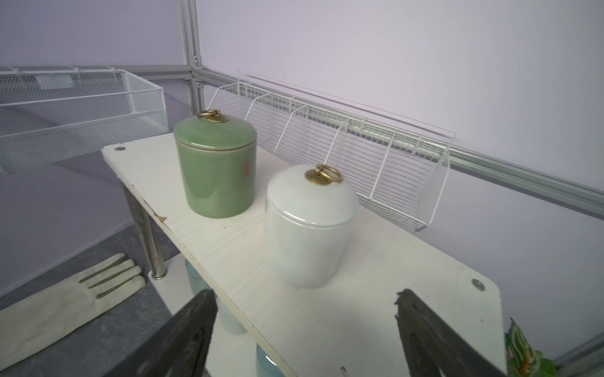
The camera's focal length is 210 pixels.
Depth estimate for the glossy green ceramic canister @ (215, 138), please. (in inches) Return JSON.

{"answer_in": 7.7}

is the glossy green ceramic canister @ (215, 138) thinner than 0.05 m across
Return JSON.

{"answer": false}

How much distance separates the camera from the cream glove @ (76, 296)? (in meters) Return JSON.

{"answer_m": 0.450}

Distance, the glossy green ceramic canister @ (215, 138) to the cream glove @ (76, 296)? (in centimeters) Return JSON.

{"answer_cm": 54.4}

